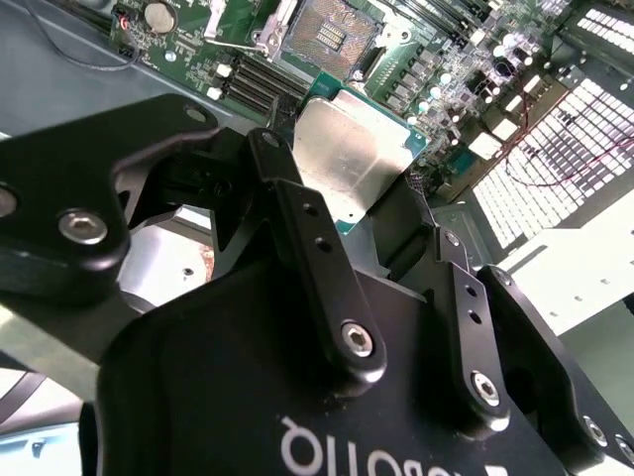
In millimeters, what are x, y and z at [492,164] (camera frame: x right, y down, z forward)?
(153, -62, 336)

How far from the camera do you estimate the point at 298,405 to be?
2.49 inches

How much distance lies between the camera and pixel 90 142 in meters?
0.078

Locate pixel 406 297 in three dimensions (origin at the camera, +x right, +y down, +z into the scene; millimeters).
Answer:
(23, 15, 97)

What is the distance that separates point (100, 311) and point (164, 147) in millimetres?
42

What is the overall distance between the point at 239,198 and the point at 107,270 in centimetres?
5.2

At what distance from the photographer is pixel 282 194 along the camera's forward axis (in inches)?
3.53

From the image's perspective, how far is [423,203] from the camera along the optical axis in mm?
147

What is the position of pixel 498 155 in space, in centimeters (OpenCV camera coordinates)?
(15.4, -6.8, 32.6)

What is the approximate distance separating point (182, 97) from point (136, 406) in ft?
0.276

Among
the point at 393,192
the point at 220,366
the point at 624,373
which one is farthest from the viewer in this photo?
the point at 624,373

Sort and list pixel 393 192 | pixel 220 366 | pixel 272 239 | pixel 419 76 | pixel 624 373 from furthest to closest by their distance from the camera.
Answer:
pixel 624 373 > pixel 419 76 > pixel 393 192 > pixel 272 239 > pixel 220 366

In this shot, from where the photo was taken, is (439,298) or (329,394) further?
(439,298)

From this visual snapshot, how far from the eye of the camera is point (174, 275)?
0.455 meters

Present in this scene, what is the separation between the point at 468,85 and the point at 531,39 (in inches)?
2.08

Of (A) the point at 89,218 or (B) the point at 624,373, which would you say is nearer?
(A) the point at 89,218

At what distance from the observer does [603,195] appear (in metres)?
0.222

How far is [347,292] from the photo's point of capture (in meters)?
0.077

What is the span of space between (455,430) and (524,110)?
305mm

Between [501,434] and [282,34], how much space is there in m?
0.285

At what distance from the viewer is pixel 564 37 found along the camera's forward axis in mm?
285

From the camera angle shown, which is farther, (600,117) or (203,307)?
(600,117)

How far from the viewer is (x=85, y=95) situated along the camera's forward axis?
31.1cm
